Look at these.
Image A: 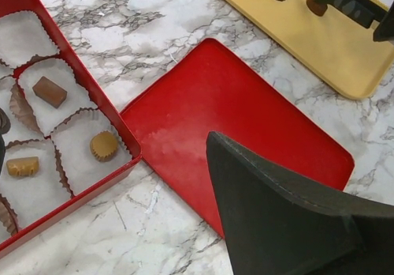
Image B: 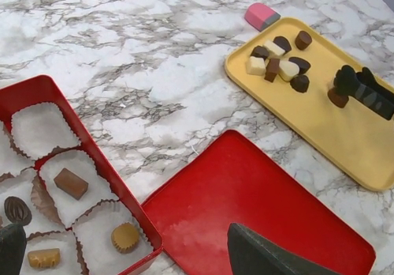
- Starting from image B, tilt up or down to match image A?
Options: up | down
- down
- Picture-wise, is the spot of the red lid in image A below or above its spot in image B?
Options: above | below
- above
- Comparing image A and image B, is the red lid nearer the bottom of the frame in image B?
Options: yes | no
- yes
